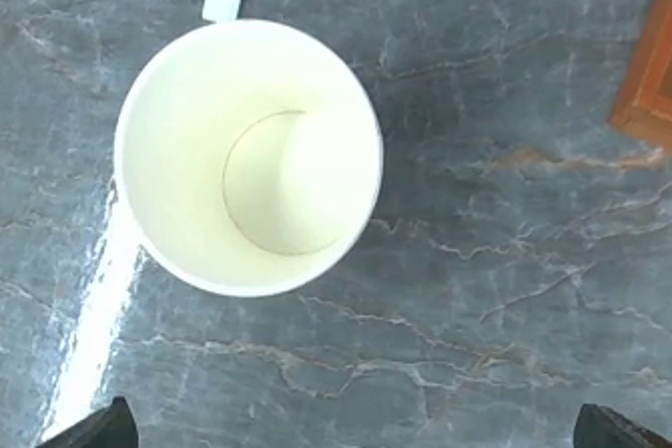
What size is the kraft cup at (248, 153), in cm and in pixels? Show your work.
Real span ≈ 8.8 cm
Edges: (248, 21), (248, 296)
Span in pixels = 296 - 21 = 275 px
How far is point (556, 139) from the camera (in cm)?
33.4
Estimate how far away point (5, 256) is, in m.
0.358
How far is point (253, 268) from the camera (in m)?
0.296
